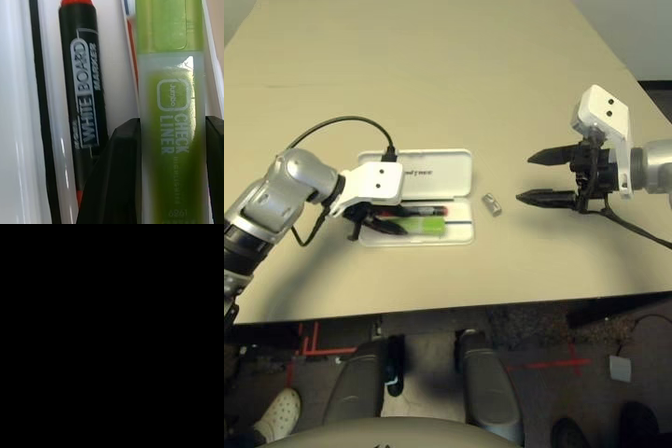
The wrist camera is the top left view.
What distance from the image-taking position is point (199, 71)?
0.110 meters

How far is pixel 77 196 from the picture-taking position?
136 mm

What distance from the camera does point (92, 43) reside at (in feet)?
0.472

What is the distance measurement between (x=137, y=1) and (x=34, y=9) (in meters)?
0.067

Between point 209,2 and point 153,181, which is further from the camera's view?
point 209,2

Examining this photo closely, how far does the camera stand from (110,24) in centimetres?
15.4

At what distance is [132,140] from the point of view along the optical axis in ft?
0.329

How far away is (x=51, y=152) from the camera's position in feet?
0.479

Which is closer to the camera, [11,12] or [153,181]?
[153,181]

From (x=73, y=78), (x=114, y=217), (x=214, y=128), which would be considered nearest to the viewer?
(x=114, y=217)

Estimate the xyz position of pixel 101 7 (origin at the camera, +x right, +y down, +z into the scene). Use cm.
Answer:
(-0.5, -5.2, 15.7)

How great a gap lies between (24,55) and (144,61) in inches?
2.60

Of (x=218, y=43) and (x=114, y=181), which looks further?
(x=218, y=43)

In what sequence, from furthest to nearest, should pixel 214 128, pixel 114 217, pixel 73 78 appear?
pixel 73 78 → pixel 214 128 → pixel 114 217

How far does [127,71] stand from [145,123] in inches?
1.71

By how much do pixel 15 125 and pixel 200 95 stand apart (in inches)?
3.25

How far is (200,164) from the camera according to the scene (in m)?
0.110

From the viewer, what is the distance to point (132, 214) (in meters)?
0.077

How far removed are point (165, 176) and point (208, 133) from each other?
0.022 metres

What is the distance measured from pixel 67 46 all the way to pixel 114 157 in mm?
71

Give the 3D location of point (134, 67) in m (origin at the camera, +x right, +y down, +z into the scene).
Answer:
(0.011, -0.022, 0.148)

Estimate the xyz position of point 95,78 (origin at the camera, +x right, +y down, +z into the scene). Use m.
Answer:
(-0.007, -0.015, 0.141)

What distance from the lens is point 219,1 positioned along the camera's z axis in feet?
0.488
